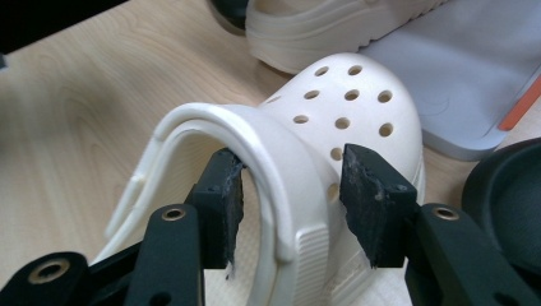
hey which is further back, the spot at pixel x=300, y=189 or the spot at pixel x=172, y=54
The spot at pixel x=172, y=54
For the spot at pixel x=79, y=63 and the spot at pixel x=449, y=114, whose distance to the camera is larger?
The spot at pixel x=79, y=63
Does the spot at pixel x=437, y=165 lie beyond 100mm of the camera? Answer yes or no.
Yes
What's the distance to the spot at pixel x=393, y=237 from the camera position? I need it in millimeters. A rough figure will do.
Roughly 73mm
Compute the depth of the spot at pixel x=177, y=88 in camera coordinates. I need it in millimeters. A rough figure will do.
Roughly 277mm
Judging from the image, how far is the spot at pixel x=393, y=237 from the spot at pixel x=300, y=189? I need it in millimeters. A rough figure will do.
Roughly 32mm
